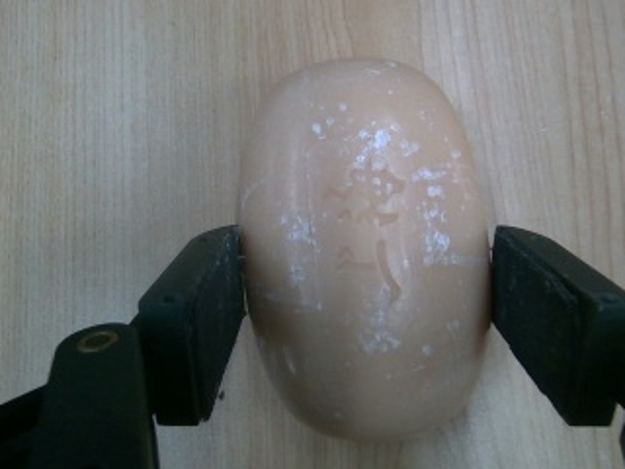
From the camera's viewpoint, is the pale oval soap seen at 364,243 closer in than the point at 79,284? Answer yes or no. Yes
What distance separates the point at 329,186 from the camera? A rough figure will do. 8 centimetres
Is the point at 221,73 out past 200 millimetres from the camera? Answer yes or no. No
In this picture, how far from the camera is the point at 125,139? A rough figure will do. 12 centimetres
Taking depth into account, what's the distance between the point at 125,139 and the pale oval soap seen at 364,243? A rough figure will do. 8 centimetres
